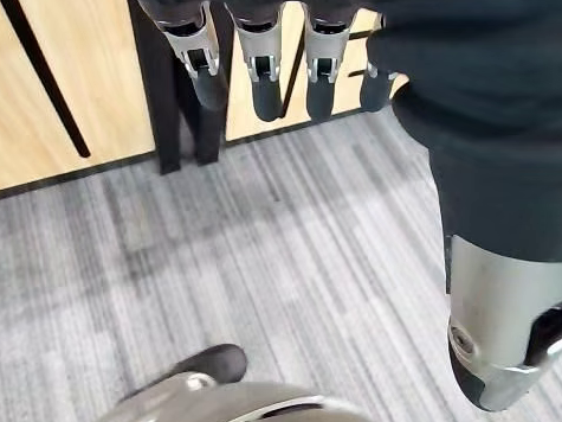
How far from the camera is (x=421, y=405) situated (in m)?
0.67

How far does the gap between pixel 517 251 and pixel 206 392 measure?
24.7 centimetres

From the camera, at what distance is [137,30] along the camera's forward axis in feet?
1.55

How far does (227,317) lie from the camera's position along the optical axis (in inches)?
26.61

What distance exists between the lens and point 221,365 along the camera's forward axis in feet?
2.02

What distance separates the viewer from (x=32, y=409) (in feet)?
1.90

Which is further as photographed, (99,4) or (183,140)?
(183,140)

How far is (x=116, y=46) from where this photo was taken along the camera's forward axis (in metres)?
0.49

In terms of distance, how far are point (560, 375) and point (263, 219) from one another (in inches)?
27.98

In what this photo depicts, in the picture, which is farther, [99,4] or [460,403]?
[460,403]

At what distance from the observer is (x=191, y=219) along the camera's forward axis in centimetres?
74.6

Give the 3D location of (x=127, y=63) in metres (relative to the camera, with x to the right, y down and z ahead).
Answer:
(-0.218, -0.210, 0.521)

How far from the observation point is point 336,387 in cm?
65.7

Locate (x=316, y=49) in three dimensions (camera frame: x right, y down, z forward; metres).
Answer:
(0.015, -0.066, 0.144)

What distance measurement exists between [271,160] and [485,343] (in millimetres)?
764

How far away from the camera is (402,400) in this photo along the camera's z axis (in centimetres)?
66.6

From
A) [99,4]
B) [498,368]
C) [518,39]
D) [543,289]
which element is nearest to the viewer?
[518,39]

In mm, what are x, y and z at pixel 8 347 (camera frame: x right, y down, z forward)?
(-436, 219, 608)

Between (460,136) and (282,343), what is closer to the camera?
(460,136)

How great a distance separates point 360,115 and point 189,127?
47.3 centimetres

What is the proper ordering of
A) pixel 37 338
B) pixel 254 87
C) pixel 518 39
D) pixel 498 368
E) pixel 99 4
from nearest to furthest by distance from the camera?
1. pixel 518 39
2. pixel 498 368
3. pixel 254 87
4. pixel 99 4
5. pixel 37 338

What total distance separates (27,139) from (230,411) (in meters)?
0.54

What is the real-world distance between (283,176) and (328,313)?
0.32m
